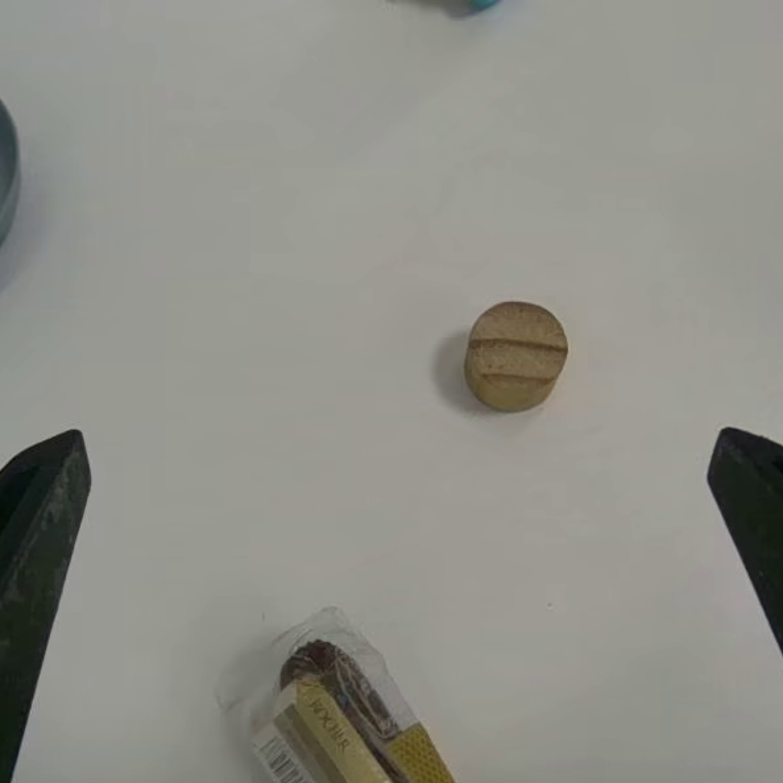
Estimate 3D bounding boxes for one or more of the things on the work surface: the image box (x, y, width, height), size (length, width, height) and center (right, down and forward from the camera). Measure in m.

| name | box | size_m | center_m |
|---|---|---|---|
| wooden cylinder | [465, 302, 103, 111] | [0.031, 0.030, 0.021] | [0.040, -0.009, 0.291] |

